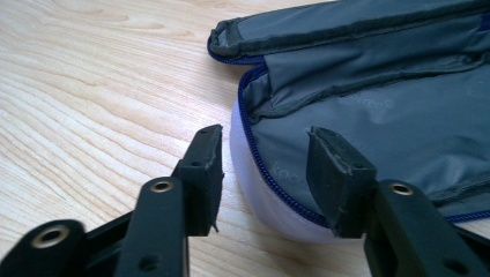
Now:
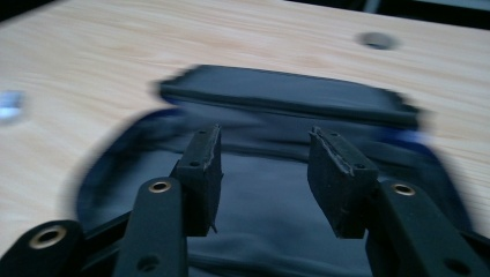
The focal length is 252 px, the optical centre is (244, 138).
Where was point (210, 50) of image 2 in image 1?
[199, 10]
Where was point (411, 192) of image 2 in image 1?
on the gripper
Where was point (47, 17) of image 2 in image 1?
out of view
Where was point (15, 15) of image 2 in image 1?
out of view
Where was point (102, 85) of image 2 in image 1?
[70, 58]
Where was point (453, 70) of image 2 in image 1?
out of view
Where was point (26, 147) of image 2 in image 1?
out of view
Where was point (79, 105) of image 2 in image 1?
[43, 83]
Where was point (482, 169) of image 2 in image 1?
out of view
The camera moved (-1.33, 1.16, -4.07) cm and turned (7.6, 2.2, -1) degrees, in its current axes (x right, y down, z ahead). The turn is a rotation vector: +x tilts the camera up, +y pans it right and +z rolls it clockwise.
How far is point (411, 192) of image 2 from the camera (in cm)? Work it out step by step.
Same point in image 1: it moves with the camera, so can't triangulate
Depth ≈ 6.7 cm
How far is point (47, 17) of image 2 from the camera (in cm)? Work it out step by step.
Same point in image 1: out of view, so can't triangulate
Depth ≈ 39.2 cm
